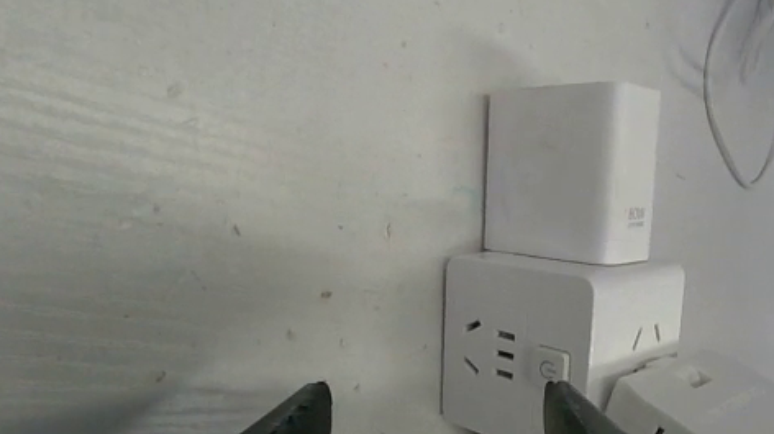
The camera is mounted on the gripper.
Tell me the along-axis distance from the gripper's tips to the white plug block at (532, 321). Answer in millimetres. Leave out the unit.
41
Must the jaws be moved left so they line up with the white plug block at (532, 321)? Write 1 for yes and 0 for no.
0
